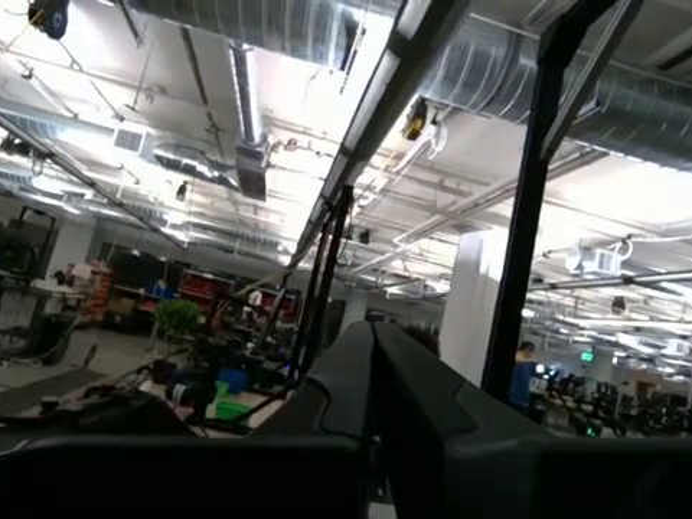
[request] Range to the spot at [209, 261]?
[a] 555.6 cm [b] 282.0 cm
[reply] a
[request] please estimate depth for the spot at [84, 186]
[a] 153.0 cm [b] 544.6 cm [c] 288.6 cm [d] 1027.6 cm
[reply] b
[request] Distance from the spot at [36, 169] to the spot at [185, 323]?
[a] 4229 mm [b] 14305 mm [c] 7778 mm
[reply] a
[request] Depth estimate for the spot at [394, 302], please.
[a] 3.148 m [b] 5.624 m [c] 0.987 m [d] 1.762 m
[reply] b
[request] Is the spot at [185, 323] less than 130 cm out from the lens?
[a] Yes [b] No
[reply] b
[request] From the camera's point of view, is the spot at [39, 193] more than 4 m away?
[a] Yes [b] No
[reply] a
